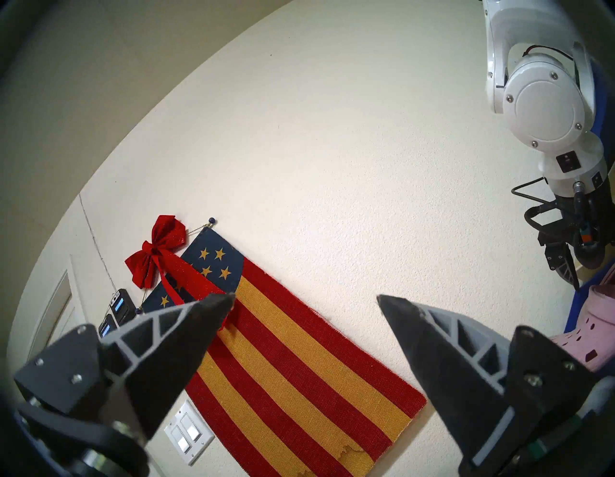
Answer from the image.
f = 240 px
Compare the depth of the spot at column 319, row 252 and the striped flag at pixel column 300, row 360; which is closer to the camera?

The striped flag at pixel column 300, row 360 is nearer.

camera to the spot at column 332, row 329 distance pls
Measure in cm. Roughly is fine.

I'd say 47 cm.

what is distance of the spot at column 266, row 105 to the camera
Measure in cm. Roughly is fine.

Its depth is about 97 cm.

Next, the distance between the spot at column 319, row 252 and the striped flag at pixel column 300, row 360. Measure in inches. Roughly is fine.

Looks like 10 in.

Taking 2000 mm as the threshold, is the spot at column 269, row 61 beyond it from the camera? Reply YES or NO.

NO

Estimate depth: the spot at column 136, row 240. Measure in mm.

849 mm from the camera.

